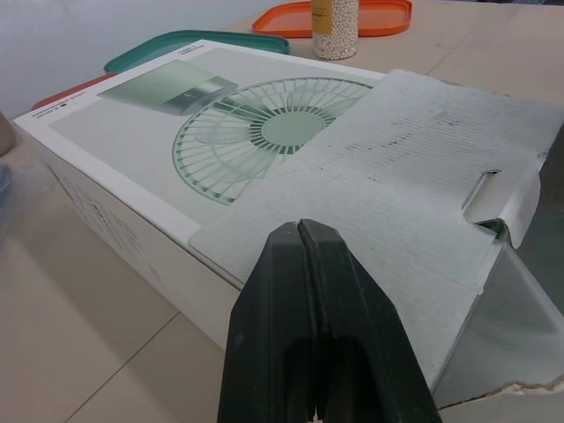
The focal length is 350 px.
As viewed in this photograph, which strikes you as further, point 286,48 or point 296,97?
point 286,48

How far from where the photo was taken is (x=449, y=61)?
41.9 centimetres

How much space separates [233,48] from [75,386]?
0.753 feet

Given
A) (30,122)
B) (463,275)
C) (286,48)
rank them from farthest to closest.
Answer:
(286,48) → (30,122) → (463,275)

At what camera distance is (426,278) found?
0.094m

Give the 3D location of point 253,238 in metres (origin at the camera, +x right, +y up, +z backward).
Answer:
(-0.009, -0.009, -0.112)

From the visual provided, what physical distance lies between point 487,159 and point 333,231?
7.7 centimetres

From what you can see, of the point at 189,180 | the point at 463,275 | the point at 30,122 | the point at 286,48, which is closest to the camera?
the point at 463,275

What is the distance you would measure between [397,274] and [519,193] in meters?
0.054

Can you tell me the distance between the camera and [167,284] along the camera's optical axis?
171mm

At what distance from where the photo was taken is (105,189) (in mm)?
146

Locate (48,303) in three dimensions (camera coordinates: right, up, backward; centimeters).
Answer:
(-14.9, -5.8, -21.8)

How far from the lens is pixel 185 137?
6.51 inches

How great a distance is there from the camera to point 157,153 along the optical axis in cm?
15.9

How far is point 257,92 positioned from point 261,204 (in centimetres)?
9.1

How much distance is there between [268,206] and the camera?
12.2cm

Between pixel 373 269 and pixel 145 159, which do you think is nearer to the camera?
pixel 373 269

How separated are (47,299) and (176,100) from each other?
15.3cm

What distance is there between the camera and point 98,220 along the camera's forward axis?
7.96 inches

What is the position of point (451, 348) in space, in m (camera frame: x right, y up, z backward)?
(0.040, -0.033, -0.082)

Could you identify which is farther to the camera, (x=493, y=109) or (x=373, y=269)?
(x=493, y=109)

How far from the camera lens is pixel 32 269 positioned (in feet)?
0.790
